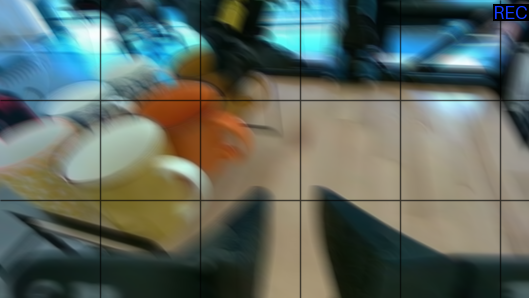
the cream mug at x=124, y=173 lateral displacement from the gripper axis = Left by 12 cm
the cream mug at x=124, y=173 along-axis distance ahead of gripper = 9 cm
